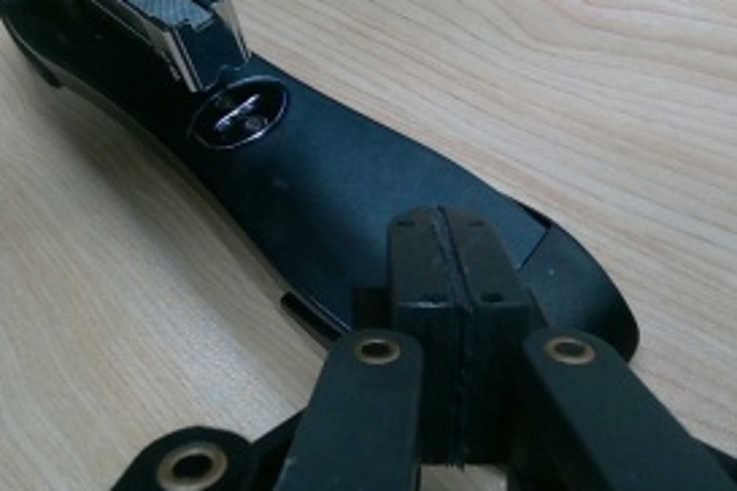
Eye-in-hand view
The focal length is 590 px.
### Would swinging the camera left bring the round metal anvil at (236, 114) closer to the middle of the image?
yes

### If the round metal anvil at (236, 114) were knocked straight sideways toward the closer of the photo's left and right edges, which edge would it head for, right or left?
left

